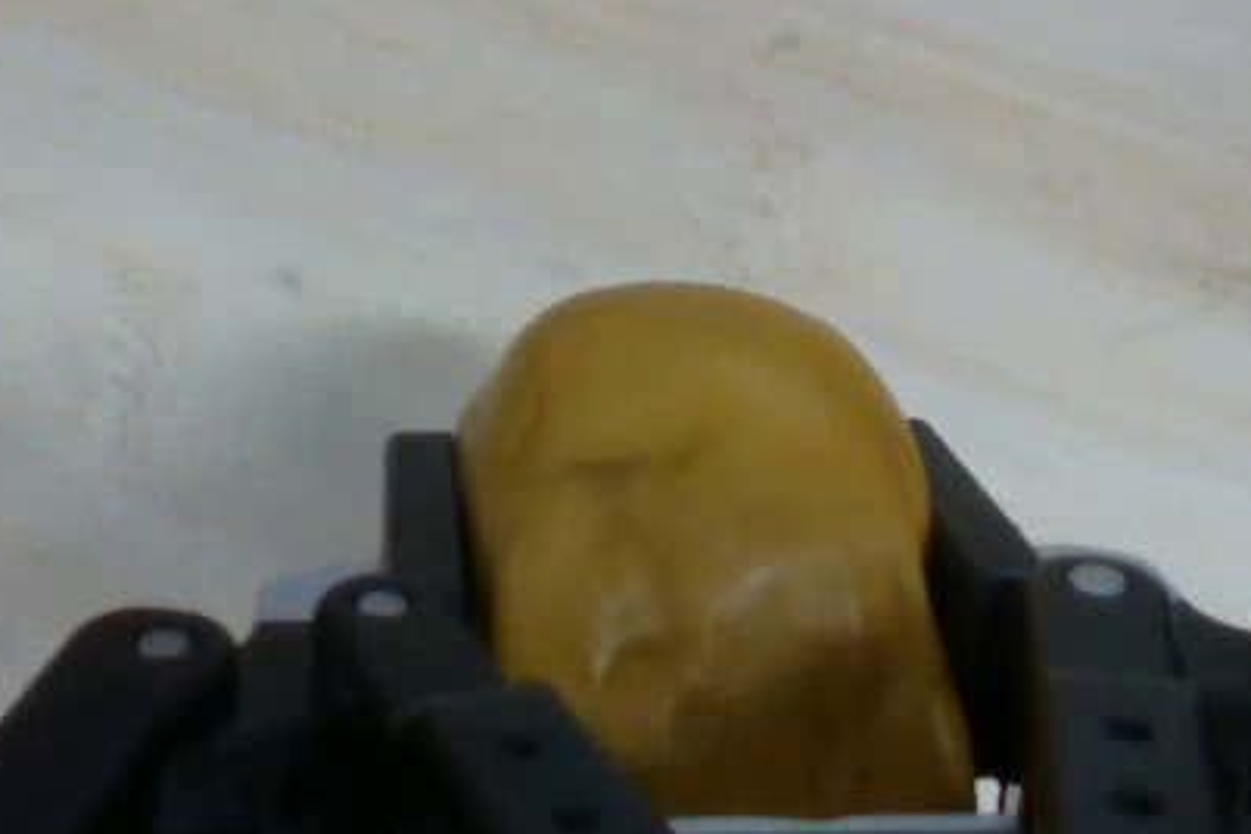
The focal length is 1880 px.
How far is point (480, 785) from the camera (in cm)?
11.3
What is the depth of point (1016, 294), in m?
0.259
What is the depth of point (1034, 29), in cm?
26.6
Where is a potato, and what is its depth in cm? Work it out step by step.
Pixel: (695, 480)
Edges: (487, 598), (929, 525)
Span in the image = sqrt((929 - 487)^2 + (598 - 525)^2) = 448 px
Physical span: about 4.1 cm
Depth = focal length * physical span / span in the image = 1880 * 4.1 / 448 = 17.2 cm
